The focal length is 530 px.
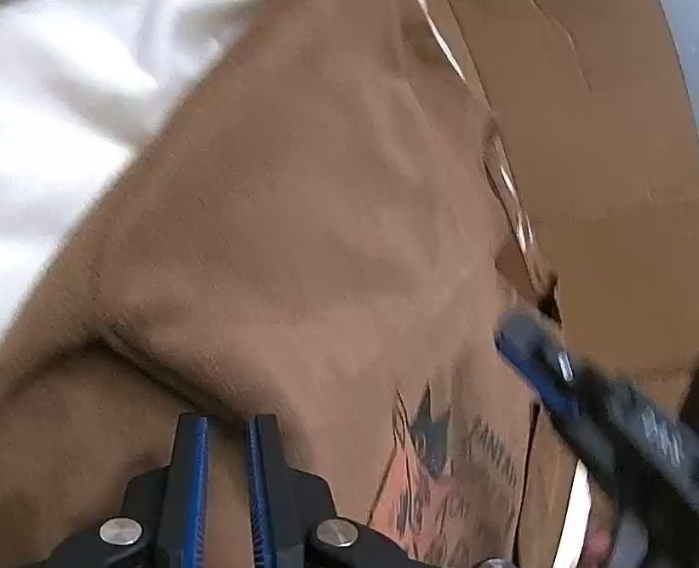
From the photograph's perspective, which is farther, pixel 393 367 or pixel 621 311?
pixel 621 311

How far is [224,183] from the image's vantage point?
0.137 meters

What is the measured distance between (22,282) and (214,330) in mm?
50

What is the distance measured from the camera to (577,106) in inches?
17.23

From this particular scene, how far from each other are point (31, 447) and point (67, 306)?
0.033 m

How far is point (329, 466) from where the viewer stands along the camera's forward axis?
0.543ft

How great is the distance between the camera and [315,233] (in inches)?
6.84

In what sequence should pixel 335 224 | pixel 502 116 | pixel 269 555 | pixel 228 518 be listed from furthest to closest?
pixel 502 116 > pixel 335 224 > pixel 228 518 > pixel 269 555

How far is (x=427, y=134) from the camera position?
10.52 inches

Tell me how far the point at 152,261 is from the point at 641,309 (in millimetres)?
548

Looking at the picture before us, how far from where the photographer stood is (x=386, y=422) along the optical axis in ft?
0.677

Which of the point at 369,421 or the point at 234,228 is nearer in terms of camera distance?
the point at 234,228

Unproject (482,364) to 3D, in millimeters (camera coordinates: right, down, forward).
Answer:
(80, 46, 304)

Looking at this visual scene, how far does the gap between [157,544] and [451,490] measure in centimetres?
22.1

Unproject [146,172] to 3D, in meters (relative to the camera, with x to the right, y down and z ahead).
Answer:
(-0.048, -0.027, 0.117)

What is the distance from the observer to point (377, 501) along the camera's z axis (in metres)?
0.193

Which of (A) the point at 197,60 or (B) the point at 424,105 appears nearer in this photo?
(A) the point at 197,60

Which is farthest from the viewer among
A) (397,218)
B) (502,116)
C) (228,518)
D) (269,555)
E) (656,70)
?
(502,116)

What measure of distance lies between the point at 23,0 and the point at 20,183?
0.156ft

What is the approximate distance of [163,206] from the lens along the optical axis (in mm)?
121

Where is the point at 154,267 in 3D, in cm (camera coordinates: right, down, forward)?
(-4.6, -0.4, 11.9)

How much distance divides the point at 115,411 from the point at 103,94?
0.079m

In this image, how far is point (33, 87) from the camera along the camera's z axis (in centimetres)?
10.2
